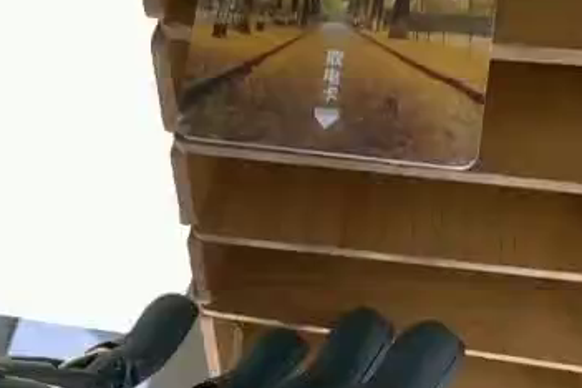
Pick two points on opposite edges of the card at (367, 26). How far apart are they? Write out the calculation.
Physical size ≈ 5.4 cm
Endpoints: (197, 9), (489, 39)
Apparent size = sqrt((489 - 197)^2 + (39 - 9)^2) = 294 px
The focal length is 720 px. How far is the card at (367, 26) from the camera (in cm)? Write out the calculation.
Distance = focal length * physical size / apparent size = 720 * 5.4 / 294 = 13.2 cm
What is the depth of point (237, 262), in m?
0.192
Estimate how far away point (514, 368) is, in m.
0.198
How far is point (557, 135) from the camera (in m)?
0.145
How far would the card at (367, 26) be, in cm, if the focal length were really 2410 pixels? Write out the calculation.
Distance = focal length * physical size / apparent size = 2410 * 5.4 / 294 = 44.3 cm
